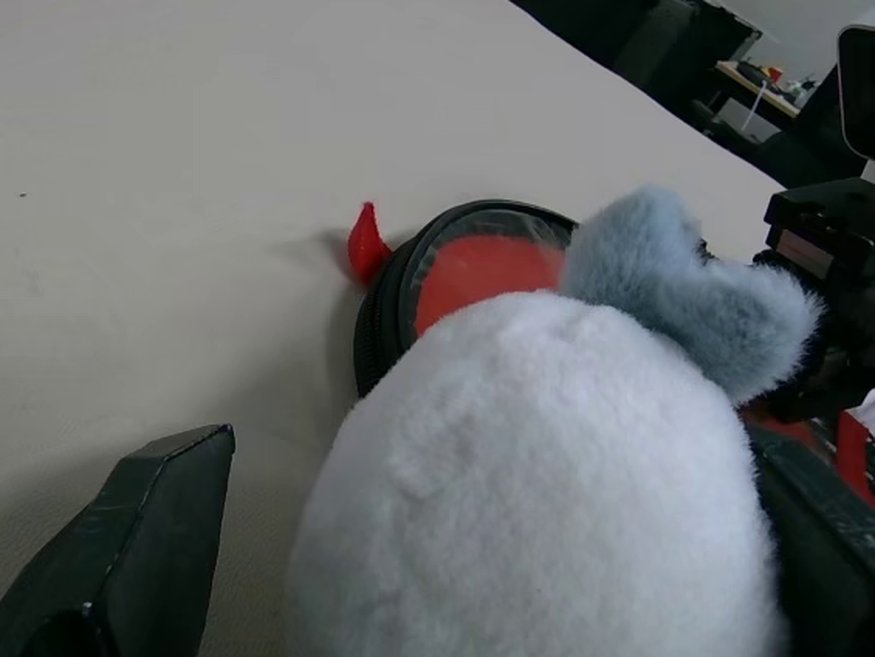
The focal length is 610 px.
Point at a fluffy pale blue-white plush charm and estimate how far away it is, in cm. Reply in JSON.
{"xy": [536, 505], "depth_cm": 6.4}
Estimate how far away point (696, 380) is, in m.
0.081
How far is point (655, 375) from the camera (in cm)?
7.8
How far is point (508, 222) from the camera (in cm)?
20.3
